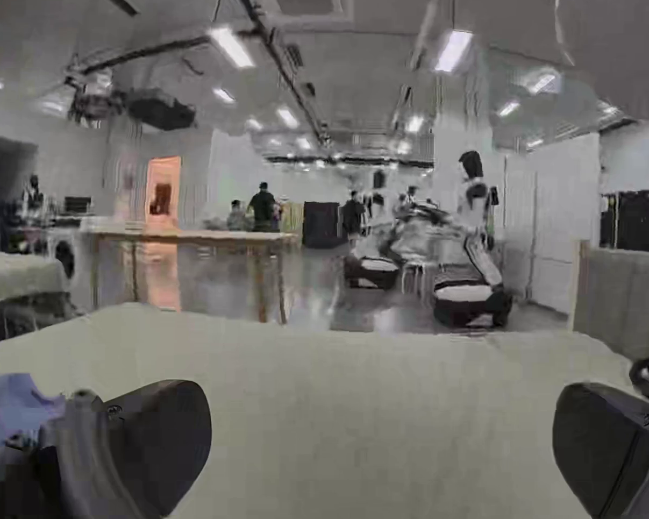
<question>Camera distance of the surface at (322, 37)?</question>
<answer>Measured from the camera, the surface at (322, 37) is 519.2 cm away.</answer>
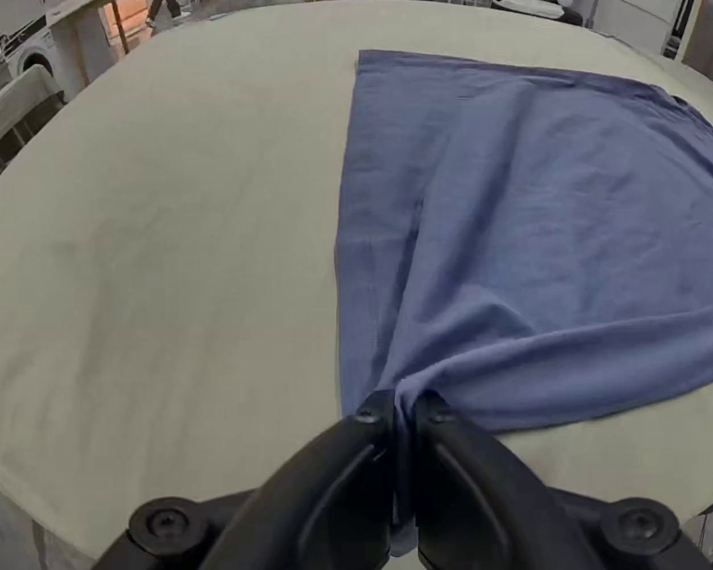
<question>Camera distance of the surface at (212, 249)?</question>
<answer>Measured from the camera, the surface at (212, 249) is 21.0 cm away.</answer>
